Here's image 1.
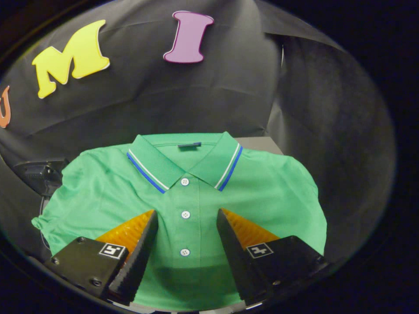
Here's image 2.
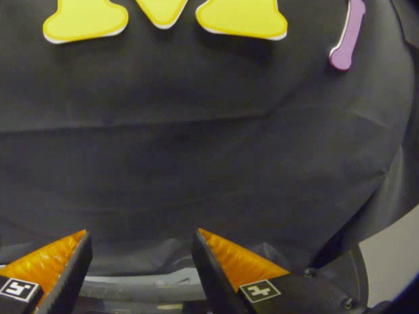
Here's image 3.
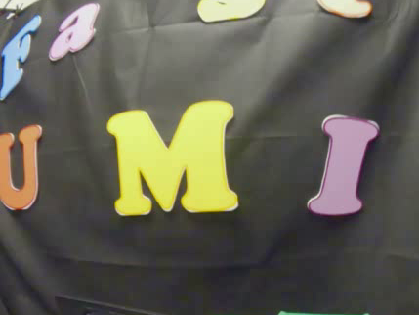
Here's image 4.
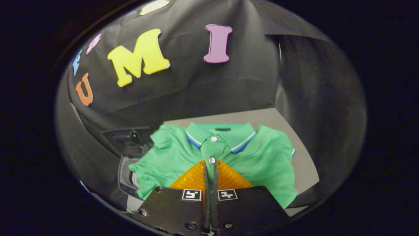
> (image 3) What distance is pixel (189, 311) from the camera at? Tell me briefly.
84.8 centimetres, roughly.
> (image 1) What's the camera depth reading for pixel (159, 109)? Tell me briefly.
It's 50.3 centimetres away.
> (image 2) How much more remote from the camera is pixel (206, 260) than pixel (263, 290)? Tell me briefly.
Something like 4.6 centimetres.
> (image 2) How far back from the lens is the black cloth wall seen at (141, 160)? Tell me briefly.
Approximately 39.8 centimetres.
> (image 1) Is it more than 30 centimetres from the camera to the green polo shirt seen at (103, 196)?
No
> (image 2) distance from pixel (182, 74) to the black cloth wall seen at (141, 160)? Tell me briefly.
Looks like 20.1 centimetres.
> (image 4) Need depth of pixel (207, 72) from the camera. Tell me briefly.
It's about 52.5 centimetres away.
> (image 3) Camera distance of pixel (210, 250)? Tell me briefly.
About 81.6 centimetres from the camera.
